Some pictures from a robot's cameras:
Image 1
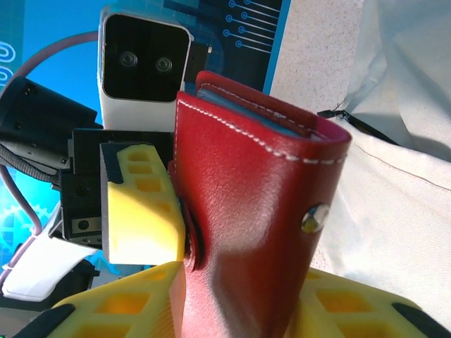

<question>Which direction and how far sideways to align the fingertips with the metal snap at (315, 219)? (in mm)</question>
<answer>right 16 mm</answer>
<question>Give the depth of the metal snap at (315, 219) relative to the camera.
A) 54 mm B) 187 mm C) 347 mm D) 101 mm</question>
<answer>A) 54 mm</answer>
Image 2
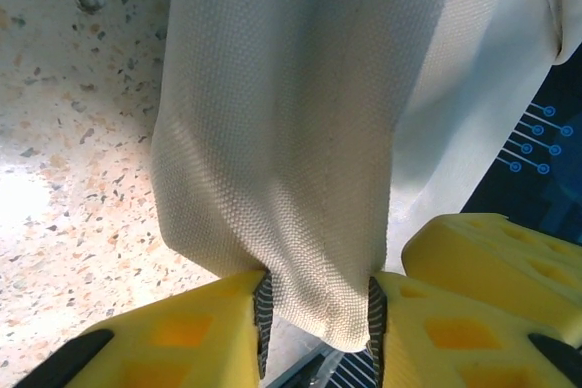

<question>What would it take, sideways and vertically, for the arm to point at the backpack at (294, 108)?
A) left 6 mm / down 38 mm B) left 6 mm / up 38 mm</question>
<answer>B) left 6 mm / up 38 mm</answer>
